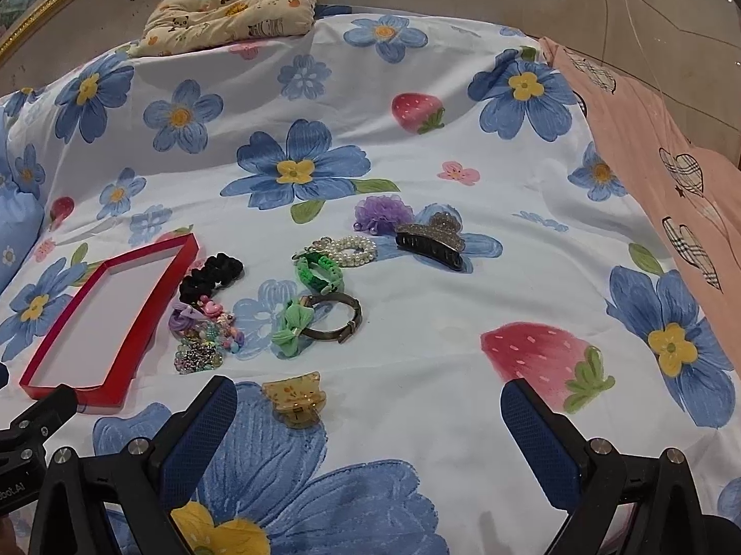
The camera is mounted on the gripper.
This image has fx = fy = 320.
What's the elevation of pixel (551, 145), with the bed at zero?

9.0 cm

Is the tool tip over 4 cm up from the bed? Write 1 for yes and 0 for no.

1

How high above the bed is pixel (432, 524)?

0.0 cm

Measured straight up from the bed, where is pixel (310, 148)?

5.5 cm

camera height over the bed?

20.1 cm

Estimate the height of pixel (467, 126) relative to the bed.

9.4 cm

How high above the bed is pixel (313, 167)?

2.7 cm

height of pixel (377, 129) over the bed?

8.3 cm

